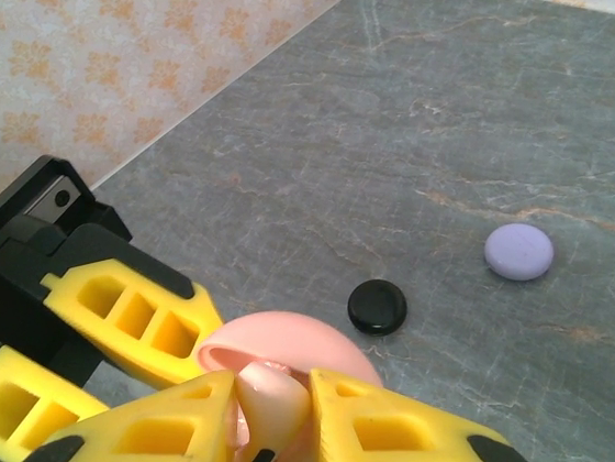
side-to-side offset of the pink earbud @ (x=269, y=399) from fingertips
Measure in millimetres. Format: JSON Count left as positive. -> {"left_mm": 1}
